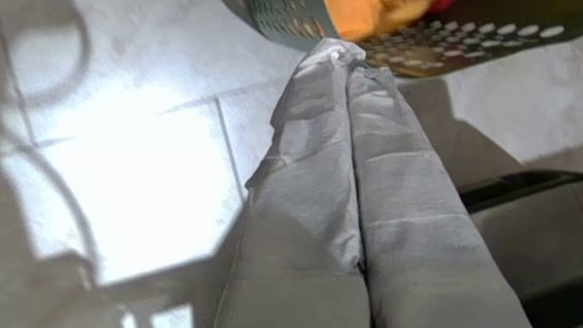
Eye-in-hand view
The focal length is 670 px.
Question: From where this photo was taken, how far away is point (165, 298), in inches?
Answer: ~32.0 inches.

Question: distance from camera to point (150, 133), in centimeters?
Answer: ~80.8 centimeters.

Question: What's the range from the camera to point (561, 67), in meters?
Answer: ~0.971 meters.

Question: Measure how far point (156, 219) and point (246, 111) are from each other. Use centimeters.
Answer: ~17.2 centimeters.

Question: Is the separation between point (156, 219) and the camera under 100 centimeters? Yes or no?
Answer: Yes.

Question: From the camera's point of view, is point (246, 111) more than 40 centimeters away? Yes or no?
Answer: Yes.

